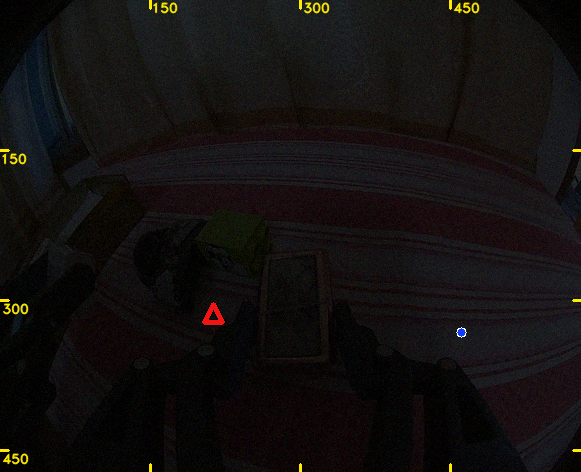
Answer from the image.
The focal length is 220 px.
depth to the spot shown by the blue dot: 10.6cm
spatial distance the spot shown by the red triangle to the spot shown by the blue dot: 16.2cm
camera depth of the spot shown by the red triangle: 13.4cm
